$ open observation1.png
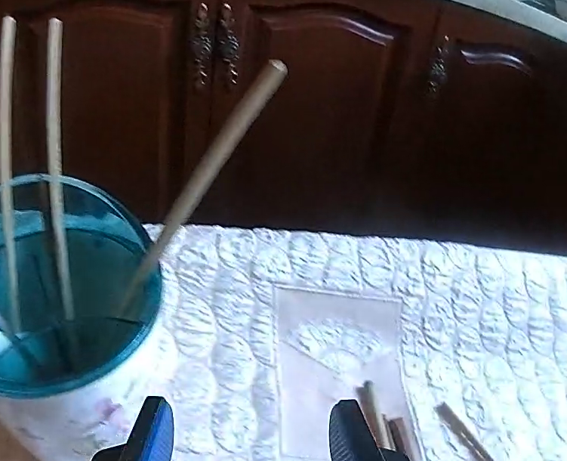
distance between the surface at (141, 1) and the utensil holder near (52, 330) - 25.2 inches
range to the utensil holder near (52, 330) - 8.4 inches
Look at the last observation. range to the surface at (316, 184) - 37.4 inches
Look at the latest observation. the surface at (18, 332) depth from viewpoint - 9.1 inches
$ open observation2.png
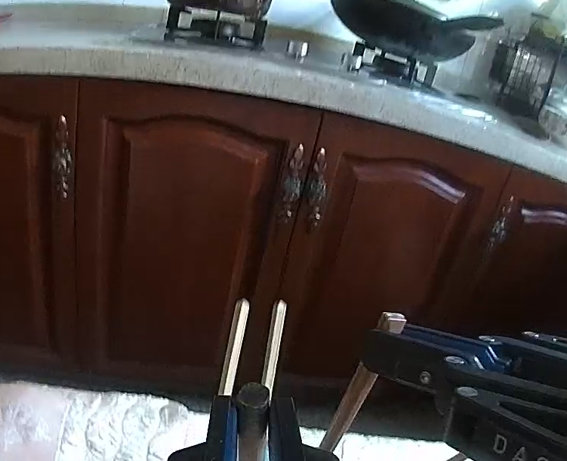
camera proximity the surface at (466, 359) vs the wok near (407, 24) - The surface at (466, 359)
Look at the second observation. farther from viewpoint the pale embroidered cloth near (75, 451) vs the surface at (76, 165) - The surface at (76, 165)
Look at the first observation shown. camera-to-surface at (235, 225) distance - 38.3 inches
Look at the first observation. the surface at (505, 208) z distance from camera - 42.5 inches
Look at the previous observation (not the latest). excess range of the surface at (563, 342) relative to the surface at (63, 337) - 6.3 inches
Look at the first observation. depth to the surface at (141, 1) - 26.6 inches
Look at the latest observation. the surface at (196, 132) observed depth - 29.4 inches
